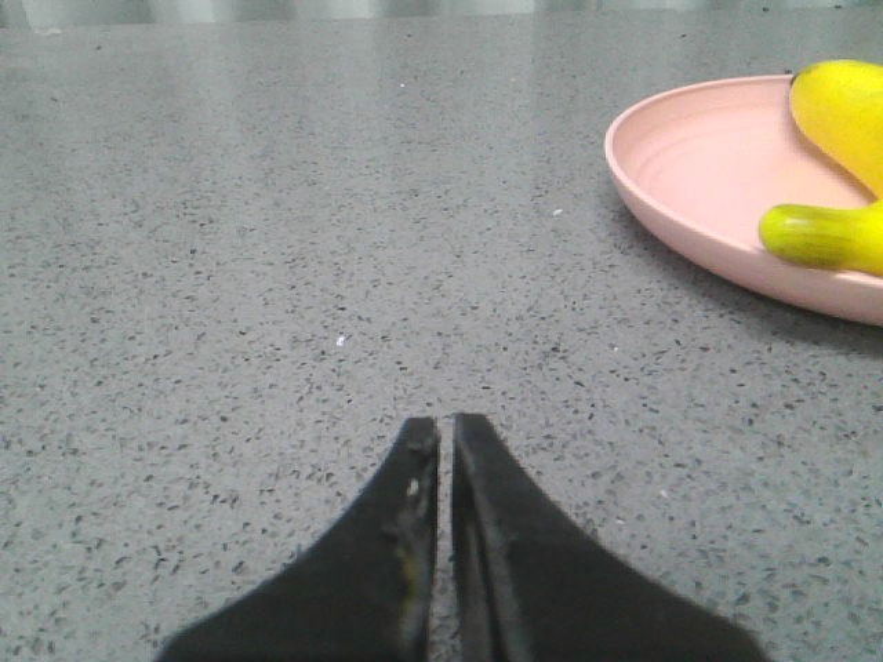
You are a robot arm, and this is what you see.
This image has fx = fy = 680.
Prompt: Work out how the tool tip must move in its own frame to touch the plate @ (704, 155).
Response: right 12.7 cm, up 2.4 cm, forward 22.7 cm

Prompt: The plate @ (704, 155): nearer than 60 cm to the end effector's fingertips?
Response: yes

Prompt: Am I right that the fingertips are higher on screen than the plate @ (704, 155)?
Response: no

